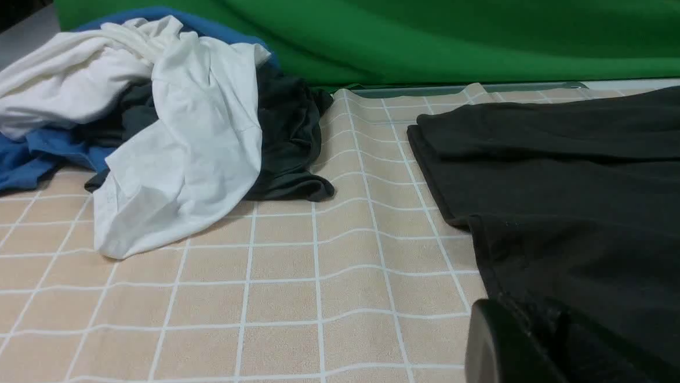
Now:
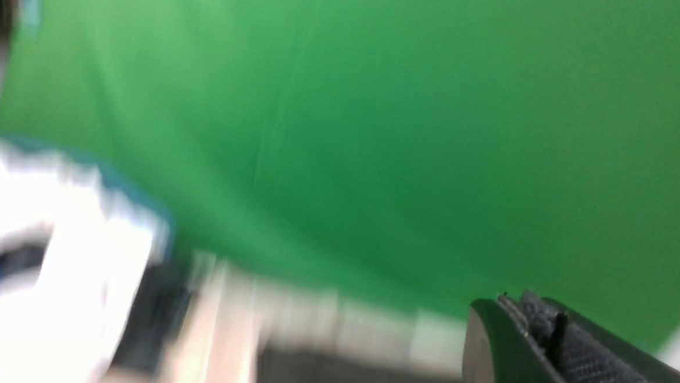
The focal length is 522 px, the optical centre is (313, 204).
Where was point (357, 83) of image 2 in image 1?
out of view
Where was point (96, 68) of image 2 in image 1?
out of view
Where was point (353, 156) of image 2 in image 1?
out of view
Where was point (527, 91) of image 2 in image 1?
out of view
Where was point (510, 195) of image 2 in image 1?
out of view
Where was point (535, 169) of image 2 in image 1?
out of view
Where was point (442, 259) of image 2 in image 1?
out of view
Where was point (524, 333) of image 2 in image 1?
on the gripper
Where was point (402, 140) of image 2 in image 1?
out of view
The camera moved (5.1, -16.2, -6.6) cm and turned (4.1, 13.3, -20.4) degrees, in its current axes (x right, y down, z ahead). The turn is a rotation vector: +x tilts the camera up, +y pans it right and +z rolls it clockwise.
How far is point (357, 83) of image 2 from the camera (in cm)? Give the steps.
Same point in image 1: out of view, so can't triangulate
Depth ≈ 56.9 cm
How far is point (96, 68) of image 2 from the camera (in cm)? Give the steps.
Same point in image 1: out of view, so can't triangulate
Depth ≈ 57.9 cm
